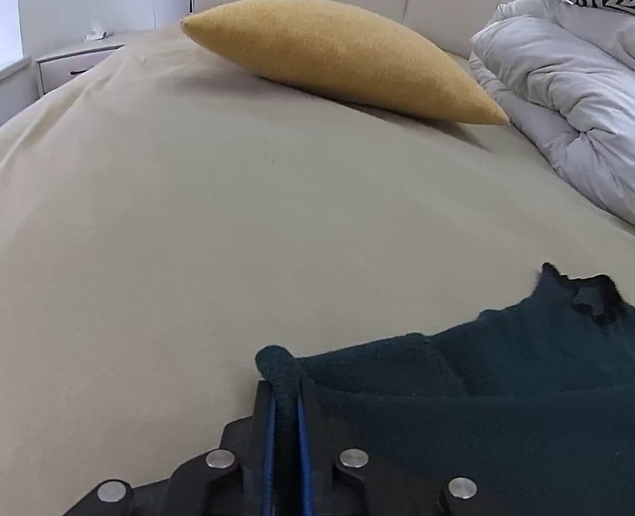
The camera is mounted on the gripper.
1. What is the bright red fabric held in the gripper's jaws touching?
The fabric is dark teal, not red; it's touching the bed
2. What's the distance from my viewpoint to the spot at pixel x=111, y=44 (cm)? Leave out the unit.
110.0
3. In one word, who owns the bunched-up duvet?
Unknown
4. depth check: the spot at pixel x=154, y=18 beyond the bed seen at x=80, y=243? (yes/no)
yes
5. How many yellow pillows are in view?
Just one
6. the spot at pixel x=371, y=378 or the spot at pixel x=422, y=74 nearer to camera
spot at pixel x=371, y=378
